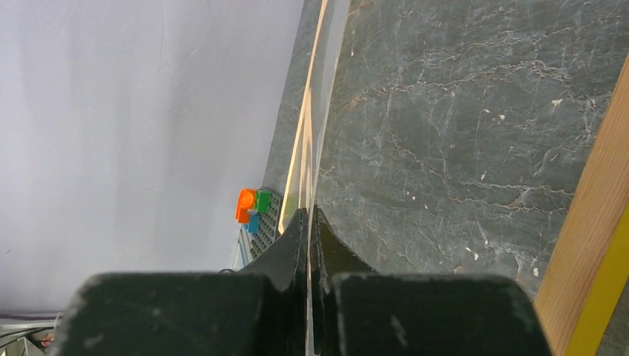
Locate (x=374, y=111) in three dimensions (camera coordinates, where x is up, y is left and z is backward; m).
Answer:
(0.059, -0.054, -0.280)

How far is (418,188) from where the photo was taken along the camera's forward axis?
0.218 m

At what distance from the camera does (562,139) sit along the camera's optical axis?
138mm

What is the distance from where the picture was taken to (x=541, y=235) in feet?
0.465

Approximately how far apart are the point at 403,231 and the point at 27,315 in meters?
0.839

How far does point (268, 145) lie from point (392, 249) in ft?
1.584

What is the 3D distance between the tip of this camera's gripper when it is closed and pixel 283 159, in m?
0.363

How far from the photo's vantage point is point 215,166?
66.3 centimetres

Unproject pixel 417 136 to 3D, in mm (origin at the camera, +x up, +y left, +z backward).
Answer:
(31, -74, -226)

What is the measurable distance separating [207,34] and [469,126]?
1.696 ft

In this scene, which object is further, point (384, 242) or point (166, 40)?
point (166, 40)

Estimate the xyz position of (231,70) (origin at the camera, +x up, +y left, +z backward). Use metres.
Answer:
(0.202, 0.151, -0.597)

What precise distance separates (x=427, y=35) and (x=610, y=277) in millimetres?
182

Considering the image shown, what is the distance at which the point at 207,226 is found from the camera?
0.716 m

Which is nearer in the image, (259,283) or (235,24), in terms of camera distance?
(259,283)

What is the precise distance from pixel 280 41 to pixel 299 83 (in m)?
0.170

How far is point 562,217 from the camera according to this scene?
0.440 feet

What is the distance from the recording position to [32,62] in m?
0.505

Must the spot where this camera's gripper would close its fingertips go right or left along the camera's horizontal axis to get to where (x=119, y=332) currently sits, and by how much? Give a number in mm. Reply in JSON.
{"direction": "left", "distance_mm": 17}

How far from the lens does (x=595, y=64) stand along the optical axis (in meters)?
0.130

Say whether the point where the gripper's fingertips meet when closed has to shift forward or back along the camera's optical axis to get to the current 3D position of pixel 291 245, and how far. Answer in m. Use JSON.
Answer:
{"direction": "back", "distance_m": 0.052}

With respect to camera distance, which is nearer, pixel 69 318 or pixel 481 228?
pixel 69 318

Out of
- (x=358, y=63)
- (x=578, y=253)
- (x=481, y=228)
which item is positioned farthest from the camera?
(x=358, y=63)

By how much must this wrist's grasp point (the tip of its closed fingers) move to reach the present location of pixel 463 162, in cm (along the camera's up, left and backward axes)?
(2.6, -8.9, -3.6)

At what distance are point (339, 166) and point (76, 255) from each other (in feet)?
2.063

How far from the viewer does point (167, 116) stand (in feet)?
1.958

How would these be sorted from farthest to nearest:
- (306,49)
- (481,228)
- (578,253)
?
(306,49) → (481,228) → (578,253)
